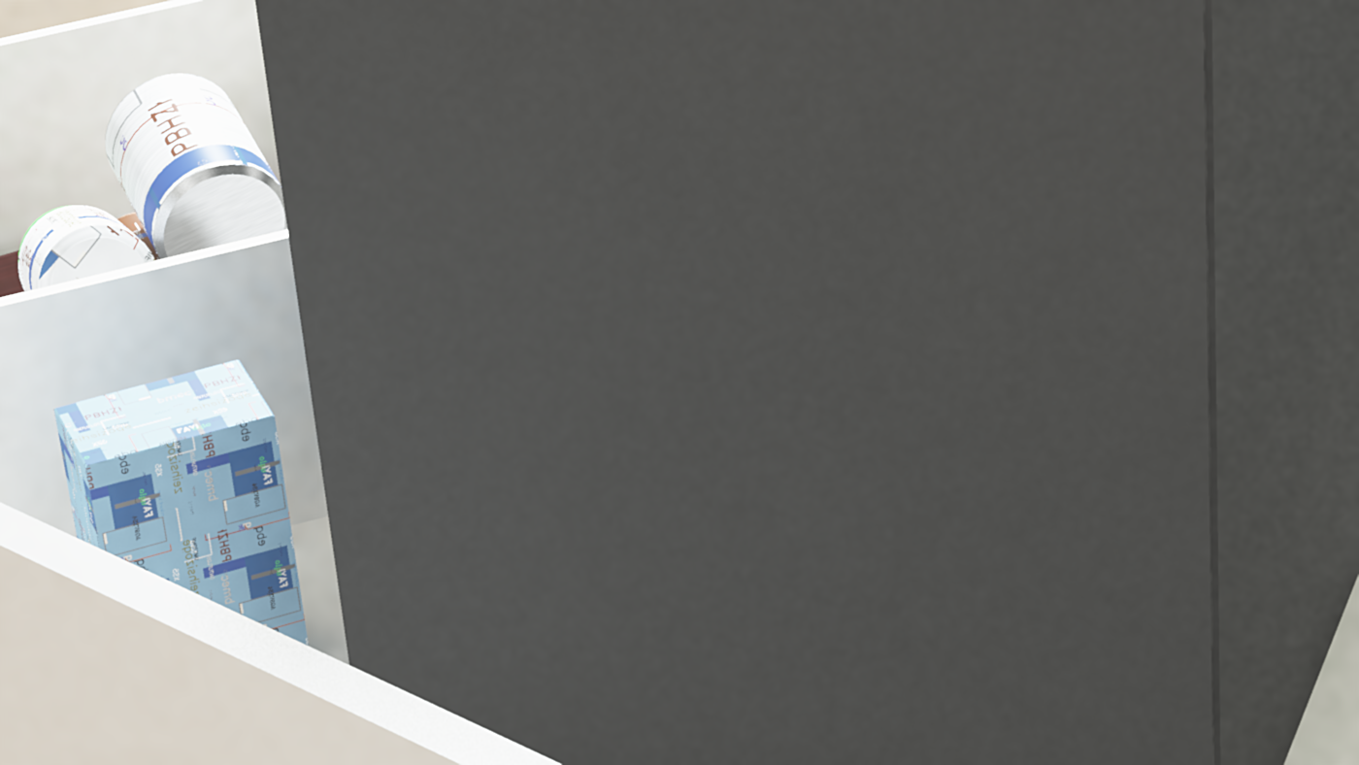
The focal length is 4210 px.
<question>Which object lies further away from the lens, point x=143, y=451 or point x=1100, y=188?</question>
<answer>point x=143, y=451</answer>
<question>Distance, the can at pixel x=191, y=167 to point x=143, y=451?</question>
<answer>0.25 m</answer>
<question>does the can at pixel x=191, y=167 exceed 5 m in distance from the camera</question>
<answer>no</answer>
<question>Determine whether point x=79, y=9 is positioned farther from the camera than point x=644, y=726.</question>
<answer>yes</answer>
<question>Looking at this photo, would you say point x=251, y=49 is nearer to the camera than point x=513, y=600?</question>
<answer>no</answer>
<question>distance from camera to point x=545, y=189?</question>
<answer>1.80 m</answer>
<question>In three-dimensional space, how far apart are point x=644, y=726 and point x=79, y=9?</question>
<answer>1.30 m</answer>
